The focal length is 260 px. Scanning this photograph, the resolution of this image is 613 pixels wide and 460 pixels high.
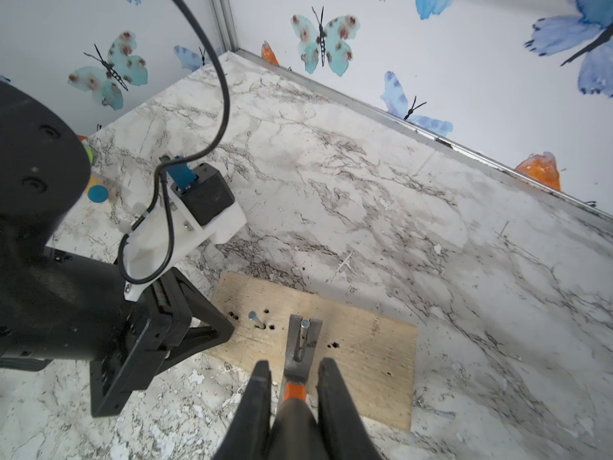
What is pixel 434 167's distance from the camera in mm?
391

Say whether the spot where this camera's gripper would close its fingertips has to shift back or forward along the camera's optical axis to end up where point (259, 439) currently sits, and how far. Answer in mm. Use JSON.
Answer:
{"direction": "back", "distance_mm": 39}

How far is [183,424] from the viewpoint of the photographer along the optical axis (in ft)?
0.79

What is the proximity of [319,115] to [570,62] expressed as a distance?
0.31 metres

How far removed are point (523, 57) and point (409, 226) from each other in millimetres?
228

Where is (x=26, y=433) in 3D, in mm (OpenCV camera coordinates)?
(-282, 190, 239)

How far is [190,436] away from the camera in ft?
0.78

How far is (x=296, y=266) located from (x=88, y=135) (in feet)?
1.79

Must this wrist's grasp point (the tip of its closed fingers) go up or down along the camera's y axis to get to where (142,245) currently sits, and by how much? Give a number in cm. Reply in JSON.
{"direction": "up", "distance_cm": 4.1}

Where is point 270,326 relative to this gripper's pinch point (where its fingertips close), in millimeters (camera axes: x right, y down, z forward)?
(-29, 37, 152)

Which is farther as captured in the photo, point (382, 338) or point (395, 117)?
point (395, 117)

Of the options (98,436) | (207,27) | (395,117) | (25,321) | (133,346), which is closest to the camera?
(25,321)

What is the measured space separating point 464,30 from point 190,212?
1.326 ft

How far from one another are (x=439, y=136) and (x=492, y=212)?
0.521 ft

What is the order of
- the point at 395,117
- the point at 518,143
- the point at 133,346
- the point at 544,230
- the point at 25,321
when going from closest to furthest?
the point at 25,321 < the point at 133,346 < the point at 544,230 < the point at 518,143 < the point at 395,117

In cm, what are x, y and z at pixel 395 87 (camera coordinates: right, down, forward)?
(14.9, -22.4, 44.7)

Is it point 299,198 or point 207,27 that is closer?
point 299,198

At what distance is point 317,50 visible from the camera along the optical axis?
497 mm

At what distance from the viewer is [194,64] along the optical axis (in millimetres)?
599

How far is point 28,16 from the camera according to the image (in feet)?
1.23

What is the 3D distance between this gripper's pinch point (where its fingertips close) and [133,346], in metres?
0.10

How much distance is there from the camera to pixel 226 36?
1.960 ft

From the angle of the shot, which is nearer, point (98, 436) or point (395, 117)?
point (98, 436)

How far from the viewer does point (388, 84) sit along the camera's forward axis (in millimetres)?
452

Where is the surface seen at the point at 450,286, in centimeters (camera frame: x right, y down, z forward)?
(16.0, 5.9, 30.3)

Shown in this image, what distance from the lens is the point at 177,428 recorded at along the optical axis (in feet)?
0.79

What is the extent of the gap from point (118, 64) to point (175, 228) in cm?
54.5
